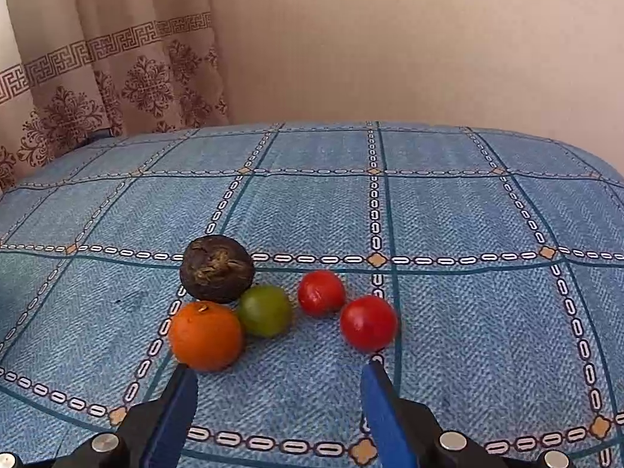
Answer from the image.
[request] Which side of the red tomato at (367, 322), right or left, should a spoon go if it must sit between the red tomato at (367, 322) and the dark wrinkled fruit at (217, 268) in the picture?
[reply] left
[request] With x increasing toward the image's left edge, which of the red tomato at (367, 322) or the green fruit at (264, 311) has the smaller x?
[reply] the red tomato
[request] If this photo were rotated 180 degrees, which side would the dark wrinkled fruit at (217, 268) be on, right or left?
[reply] right
